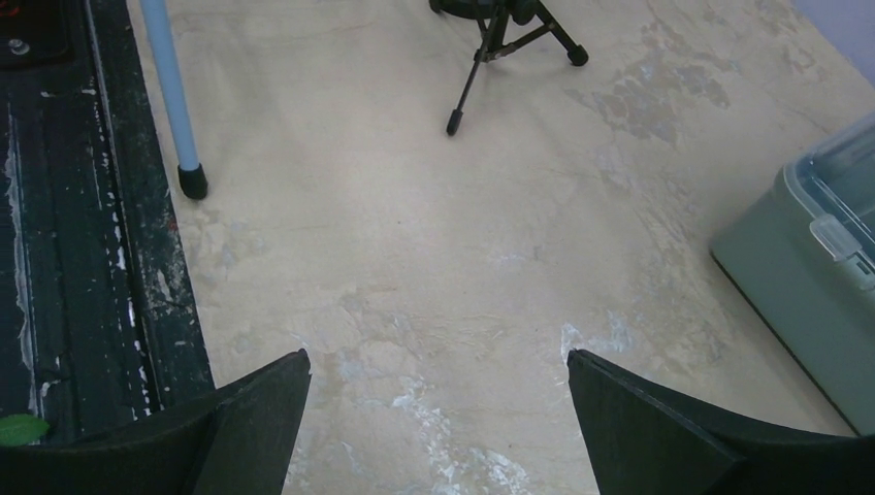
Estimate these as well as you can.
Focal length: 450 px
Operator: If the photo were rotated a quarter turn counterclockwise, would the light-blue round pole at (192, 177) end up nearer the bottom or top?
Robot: Bottom.
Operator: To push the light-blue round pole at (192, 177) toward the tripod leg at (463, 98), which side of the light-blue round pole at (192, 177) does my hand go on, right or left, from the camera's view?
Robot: Left.
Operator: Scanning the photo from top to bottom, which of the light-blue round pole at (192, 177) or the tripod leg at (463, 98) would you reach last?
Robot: The light-blue round pole.
